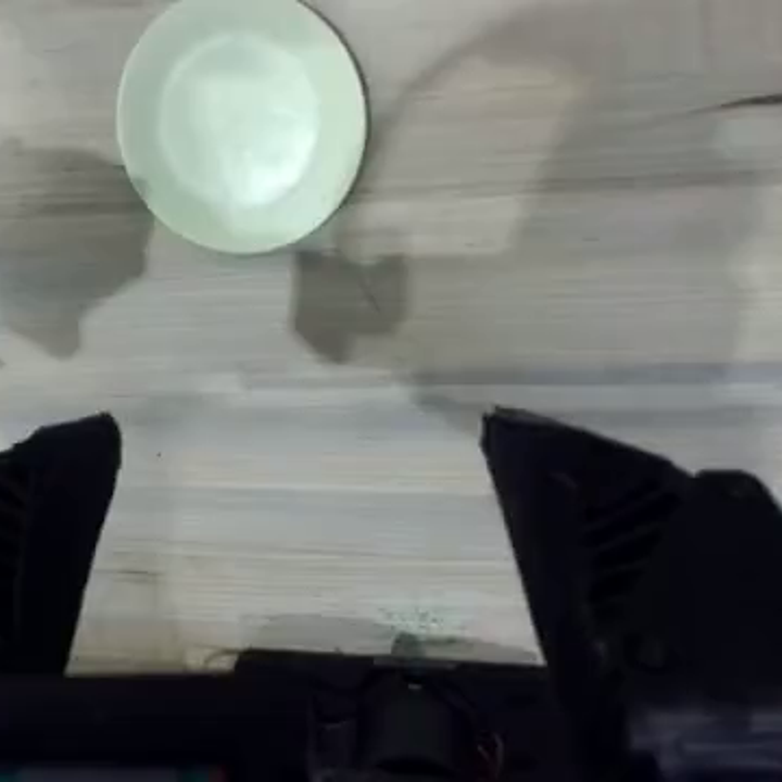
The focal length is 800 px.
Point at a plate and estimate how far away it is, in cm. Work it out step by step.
Position in the image: (240, 94)
Edge pixels: (118, 127), (366, 127)
Size in the image = 366 - 118 = 248 px
True size ≈ 11.5 cm
Depth = focal length · true size / size in the image = 800 · 11.5 / 248 = 37.1 cm
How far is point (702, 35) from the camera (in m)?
0.321
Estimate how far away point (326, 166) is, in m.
0.355
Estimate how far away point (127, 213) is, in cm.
38.7
